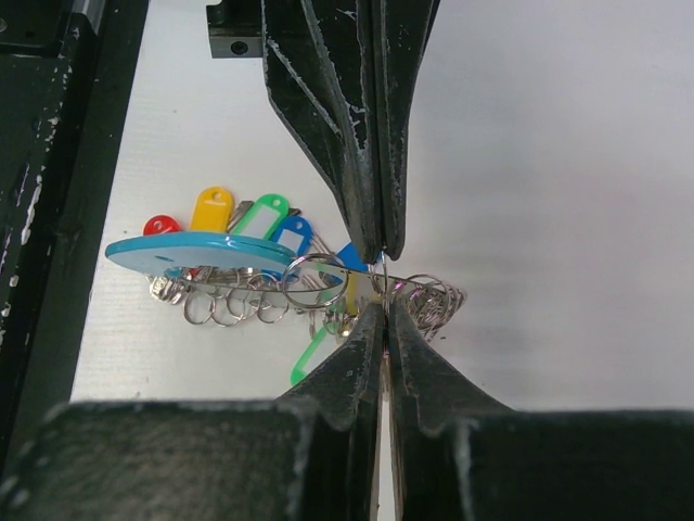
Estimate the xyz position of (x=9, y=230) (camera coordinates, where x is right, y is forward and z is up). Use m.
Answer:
(-0.205, 0.303, 0.018)

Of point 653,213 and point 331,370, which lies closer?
point 331,370

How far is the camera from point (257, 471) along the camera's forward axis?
1.24 inches

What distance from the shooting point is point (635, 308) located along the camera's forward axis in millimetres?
318

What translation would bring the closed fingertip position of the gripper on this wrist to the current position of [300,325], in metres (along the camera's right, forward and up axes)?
(-0.041, 0.147, -0.023)

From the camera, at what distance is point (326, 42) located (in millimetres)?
125

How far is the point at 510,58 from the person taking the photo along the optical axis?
38.9cm

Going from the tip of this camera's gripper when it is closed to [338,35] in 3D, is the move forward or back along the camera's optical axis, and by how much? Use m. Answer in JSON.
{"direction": "back", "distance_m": 0.023}

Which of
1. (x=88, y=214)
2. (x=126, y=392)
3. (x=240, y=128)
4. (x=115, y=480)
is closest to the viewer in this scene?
(x=115, y=480)

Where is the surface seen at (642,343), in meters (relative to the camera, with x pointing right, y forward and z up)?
(0.209, 0.309, -0.059)

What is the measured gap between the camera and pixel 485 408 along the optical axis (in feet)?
0.223

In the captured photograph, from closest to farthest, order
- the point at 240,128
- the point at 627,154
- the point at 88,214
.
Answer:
the point at 88,214, the point at 240,128, the point at 627,154

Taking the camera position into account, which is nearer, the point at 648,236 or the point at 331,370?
the point at 331,370

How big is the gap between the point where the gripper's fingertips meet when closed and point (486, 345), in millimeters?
176

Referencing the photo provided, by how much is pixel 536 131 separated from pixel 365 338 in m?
0.319

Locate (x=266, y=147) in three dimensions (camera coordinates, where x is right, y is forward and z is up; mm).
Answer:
(-57, 340, 81)

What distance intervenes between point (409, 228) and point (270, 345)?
12.2 cm

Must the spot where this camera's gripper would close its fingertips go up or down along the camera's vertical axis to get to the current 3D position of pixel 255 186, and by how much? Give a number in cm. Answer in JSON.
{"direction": "up", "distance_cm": 6.8}

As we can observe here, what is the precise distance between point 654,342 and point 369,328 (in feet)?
0.953

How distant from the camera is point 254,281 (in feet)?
0.971

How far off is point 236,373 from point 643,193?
13.15 inches

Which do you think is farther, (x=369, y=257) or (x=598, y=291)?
(x=598, y=291)

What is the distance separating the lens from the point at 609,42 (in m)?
0.407

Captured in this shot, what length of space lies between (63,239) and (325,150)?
0.232m

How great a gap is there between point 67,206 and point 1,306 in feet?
0.239

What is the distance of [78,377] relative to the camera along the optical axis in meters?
0.278

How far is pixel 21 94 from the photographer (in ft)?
1.095
